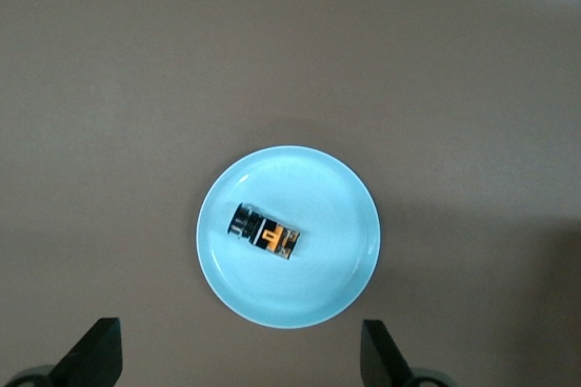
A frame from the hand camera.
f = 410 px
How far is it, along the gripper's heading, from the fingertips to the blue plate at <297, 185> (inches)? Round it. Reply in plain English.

The forward offset of the blue plate at <297, 185> from the gripper's fingertips along the gripper's pointing direction is 10 in.

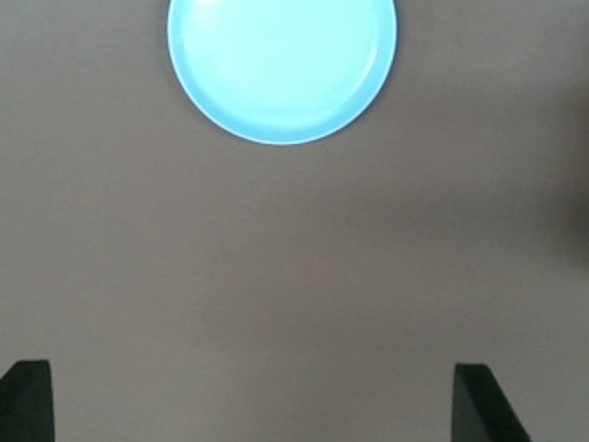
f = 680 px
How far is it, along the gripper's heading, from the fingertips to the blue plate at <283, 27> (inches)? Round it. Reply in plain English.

The forward offset of the blue plate at <283, 27> from the gripper's fingertips along the gripper's pointing direction is 16 in.

